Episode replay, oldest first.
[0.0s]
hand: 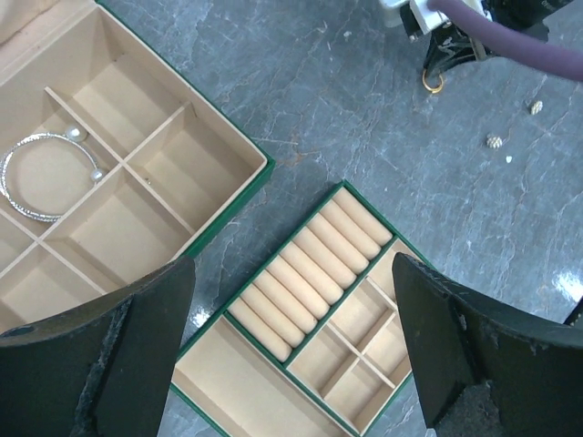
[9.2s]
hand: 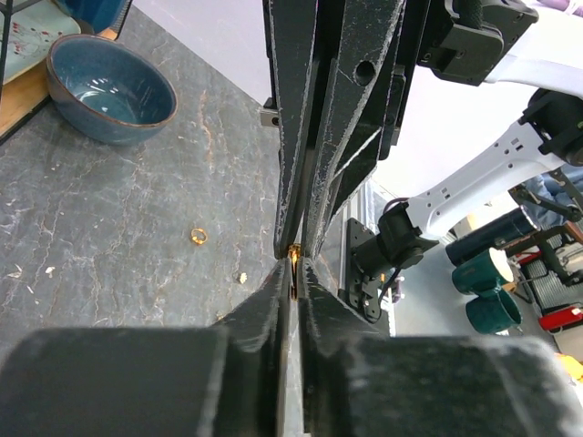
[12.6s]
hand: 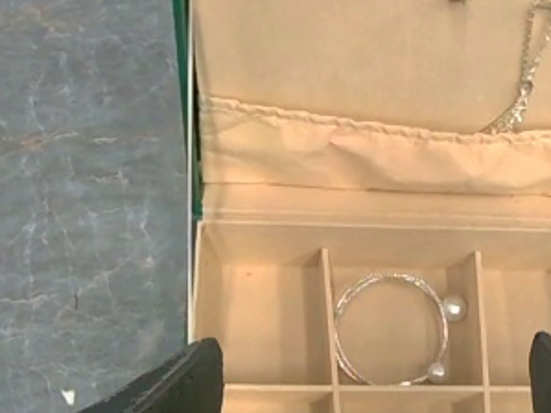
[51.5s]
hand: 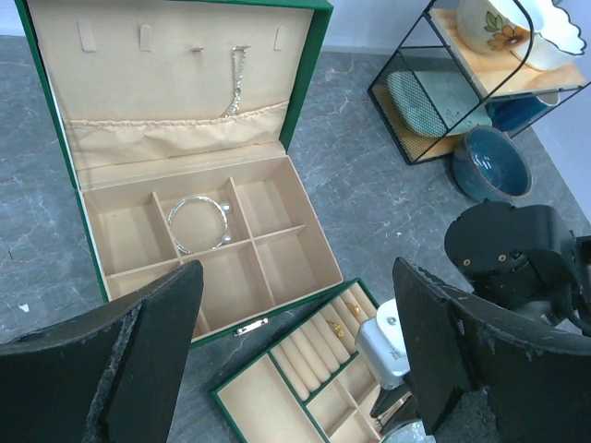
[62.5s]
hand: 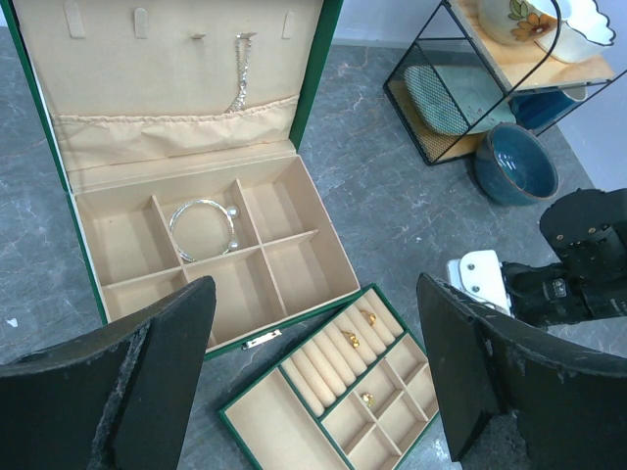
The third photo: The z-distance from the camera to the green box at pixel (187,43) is 30.6 centimetres.
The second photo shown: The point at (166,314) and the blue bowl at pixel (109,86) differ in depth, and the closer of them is the point at (166,314).
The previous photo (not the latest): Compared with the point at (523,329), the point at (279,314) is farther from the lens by 34.0 centimetres.
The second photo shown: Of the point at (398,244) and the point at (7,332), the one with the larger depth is the point at (398,244).
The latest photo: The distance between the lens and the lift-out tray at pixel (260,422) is 35.8 centimetres.
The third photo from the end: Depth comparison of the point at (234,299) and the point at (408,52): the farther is the point at (234,299).
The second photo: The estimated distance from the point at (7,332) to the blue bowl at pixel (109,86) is 31.3 centimetres.
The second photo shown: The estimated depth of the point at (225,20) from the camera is 65.9 centimetres.
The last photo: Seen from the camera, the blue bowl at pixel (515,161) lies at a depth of 64.7 centimetres.
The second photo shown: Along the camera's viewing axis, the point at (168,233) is 42.8 centimetres out.
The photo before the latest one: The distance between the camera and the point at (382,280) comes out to 49.2 centimetres.
